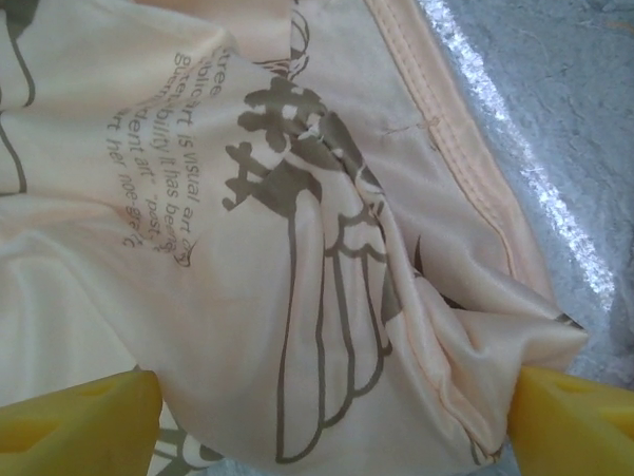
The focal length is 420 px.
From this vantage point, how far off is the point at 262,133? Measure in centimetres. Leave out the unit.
9.8
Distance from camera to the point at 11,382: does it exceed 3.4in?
yep
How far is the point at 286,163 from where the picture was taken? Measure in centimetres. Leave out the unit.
9.8
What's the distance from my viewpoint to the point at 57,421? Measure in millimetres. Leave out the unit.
70
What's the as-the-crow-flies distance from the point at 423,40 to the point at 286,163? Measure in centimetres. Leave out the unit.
5.9
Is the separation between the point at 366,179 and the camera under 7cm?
nope
